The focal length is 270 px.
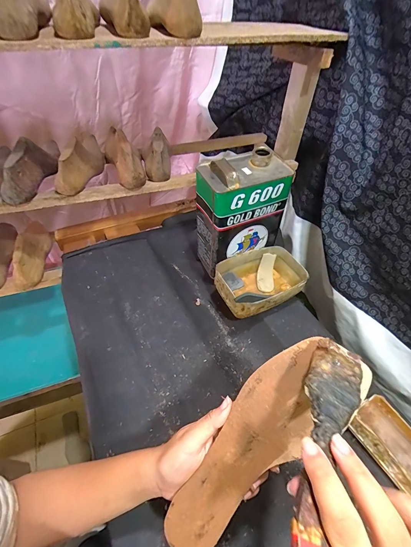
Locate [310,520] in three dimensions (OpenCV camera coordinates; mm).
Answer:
(56, 133, 147)

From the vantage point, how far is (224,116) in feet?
2.81

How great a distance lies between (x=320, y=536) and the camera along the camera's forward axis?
143 millimetres

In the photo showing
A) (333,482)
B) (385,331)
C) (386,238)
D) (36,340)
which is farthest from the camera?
(36,340)

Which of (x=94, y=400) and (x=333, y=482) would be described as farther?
(x=94, y=400)

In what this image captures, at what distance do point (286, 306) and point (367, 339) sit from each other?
0.787 ft

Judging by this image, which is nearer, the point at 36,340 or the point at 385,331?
the point at 385,331

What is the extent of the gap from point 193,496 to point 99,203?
87.3 cm

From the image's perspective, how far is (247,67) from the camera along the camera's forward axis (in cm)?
76.7

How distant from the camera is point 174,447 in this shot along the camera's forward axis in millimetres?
267

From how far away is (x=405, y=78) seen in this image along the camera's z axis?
1.599 feet

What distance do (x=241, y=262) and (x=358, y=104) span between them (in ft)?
1.27

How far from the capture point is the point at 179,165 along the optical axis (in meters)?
1.07

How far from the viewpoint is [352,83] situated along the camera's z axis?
52.2 centimetres

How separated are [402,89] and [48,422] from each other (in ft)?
5.18

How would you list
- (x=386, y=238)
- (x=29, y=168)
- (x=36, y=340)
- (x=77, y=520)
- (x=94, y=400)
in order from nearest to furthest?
(x=77, y=520) < (x=94, y=400) < (x=29, y=168) < (x=386, y=238) < (x=36, y=340)

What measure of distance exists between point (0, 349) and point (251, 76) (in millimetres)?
1043

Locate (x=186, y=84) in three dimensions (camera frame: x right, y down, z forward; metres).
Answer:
(-0.062, -0.629, 0.908)

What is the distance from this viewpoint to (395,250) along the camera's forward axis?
55.2 cm

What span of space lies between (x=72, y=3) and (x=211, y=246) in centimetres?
41.5

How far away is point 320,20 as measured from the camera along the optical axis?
577 mm

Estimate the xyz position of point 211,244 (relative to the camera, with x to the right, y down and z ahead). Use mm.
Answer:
(13, -61, 579)

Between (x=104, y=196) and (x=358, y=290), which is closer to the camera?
(x=104, y=196)
